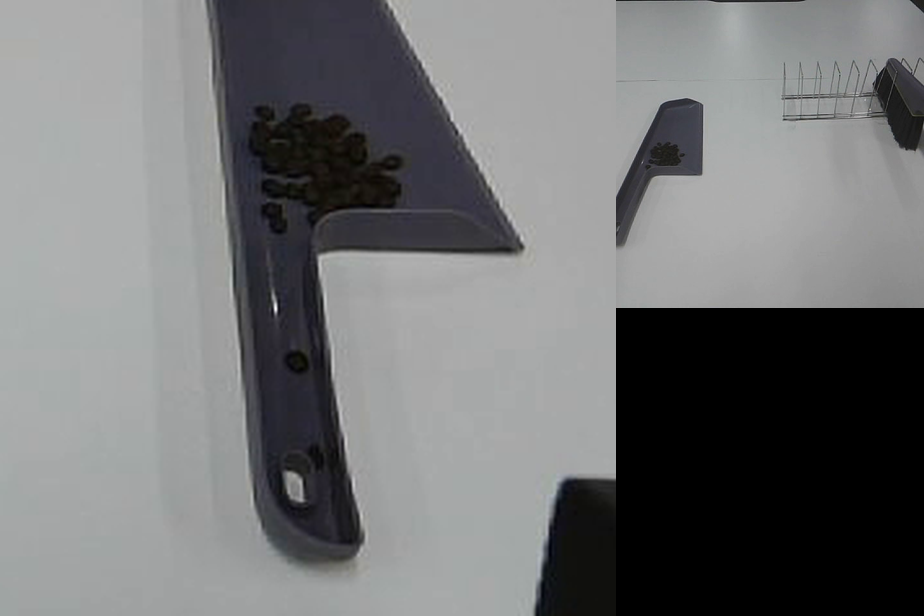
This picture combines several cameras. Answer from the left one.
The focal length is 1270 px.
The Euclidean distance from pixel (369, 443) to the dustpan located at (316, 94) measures 17 cm.
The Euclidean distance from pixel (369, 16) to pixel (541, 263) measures 15 cm.
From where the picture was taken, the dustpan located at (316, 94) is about 55 cm away.
